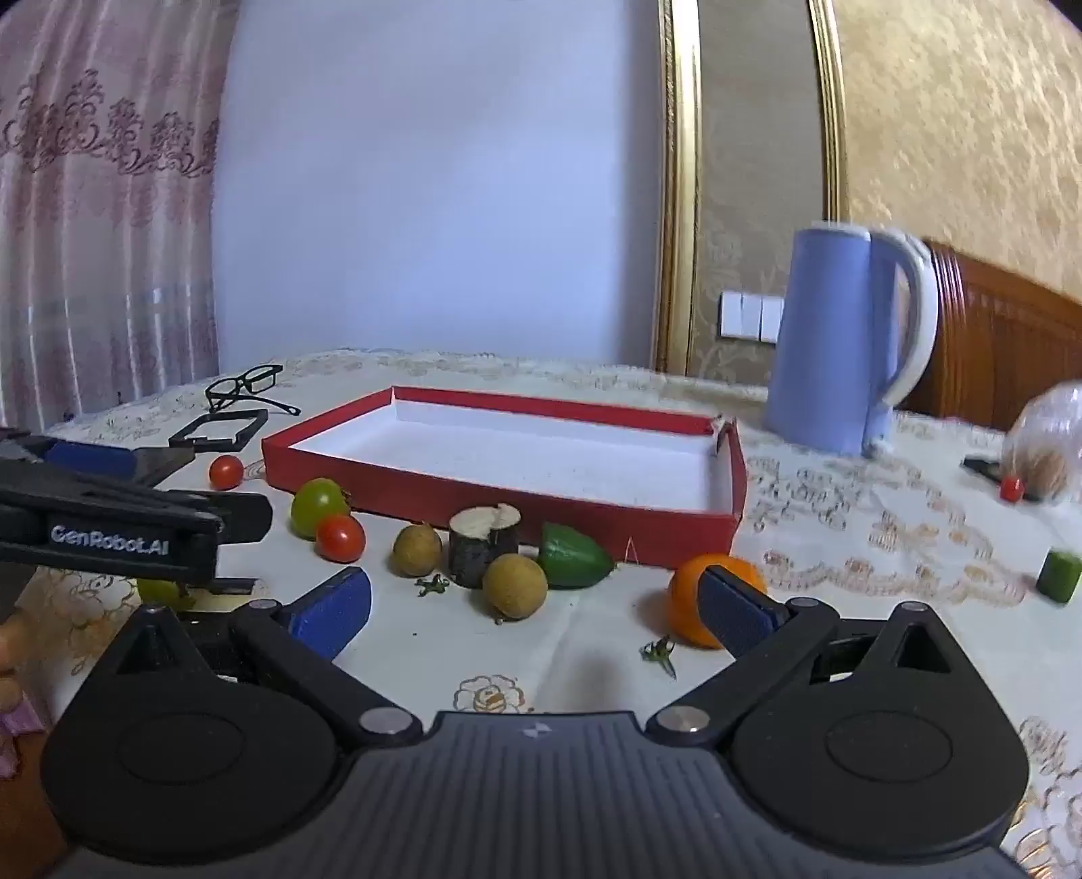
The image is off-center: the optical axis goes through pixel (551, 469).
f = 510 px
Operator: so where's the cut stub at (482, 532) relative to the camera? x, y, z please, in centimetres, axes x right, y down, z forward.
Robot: [-2.5, 3.8, 23.4]
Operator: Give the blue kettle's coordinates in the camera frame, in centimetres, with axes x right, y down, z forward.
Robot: [29.7, -7.0, 42.8]
